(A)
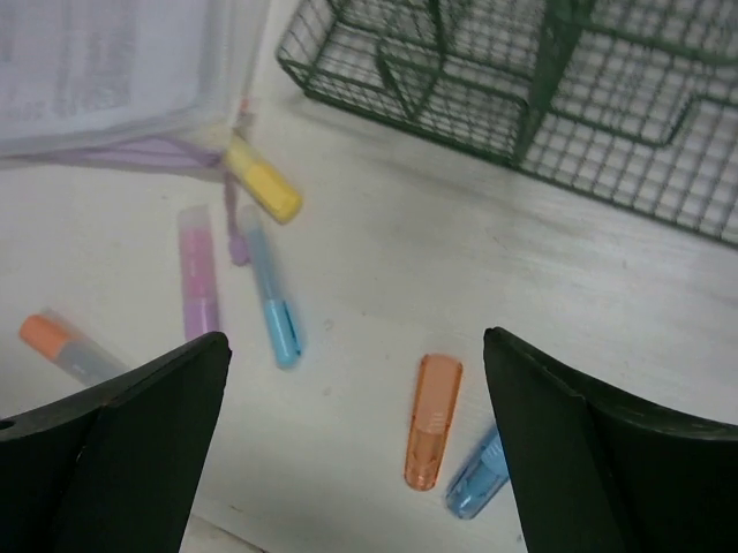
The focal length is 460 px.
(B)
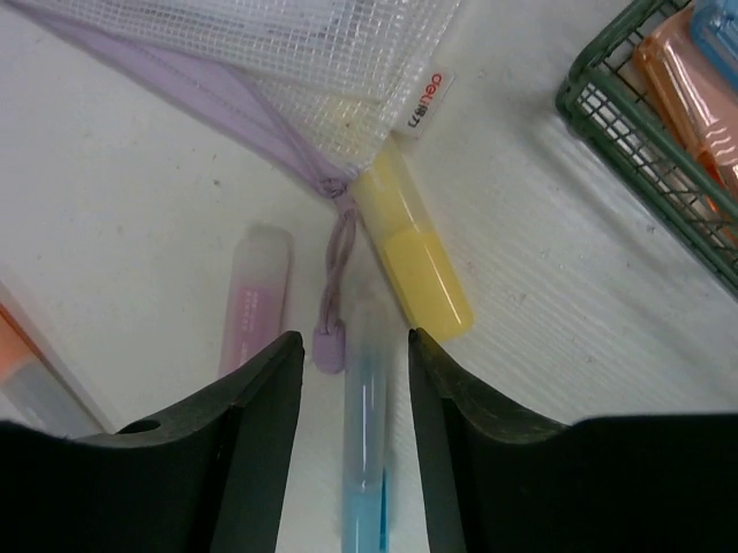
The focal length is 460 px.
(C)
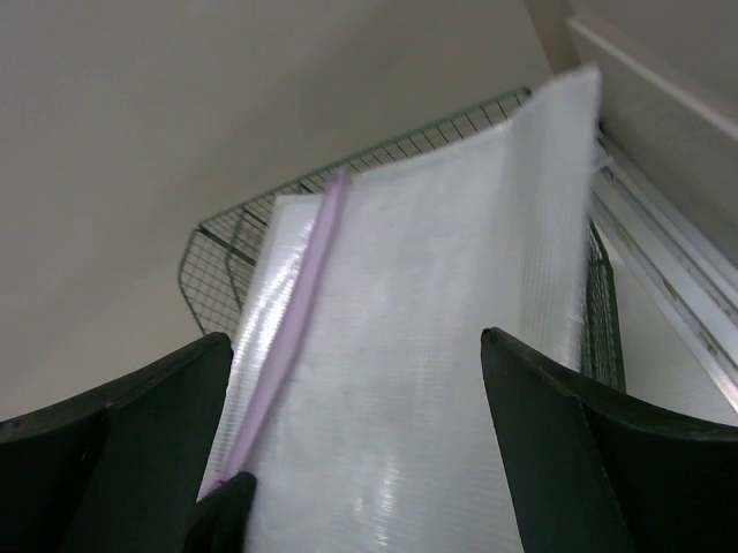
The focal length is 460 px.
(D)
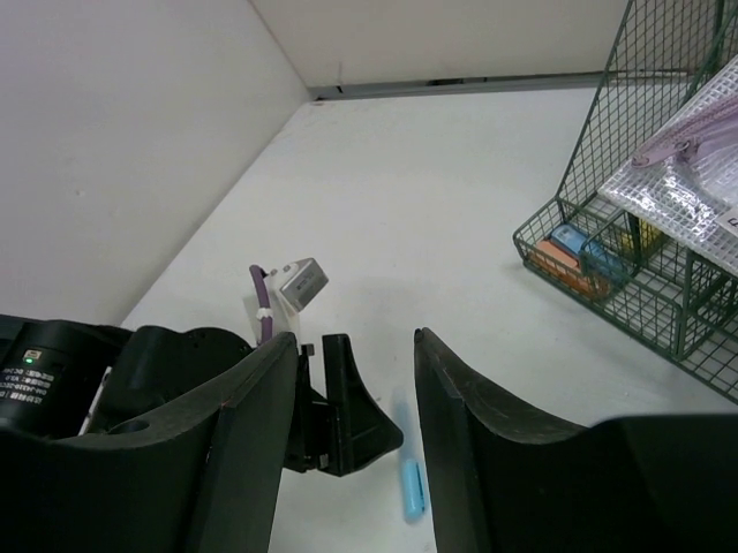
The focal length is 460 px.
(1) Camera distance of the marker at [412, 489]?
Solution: The marker at [412, 489] sits about 38.5 centimetres away.
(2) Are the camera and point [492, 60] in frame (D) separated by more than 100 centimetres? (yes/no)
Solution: no
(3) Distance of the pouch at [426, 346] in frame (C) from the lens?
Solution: That's 26.9 centimetres.
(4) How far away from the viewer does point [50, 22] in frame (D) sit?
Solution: The depth is 62.5 centimetres.
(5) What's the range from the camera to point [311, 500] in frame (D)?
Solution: 43.4 centimetres or so.
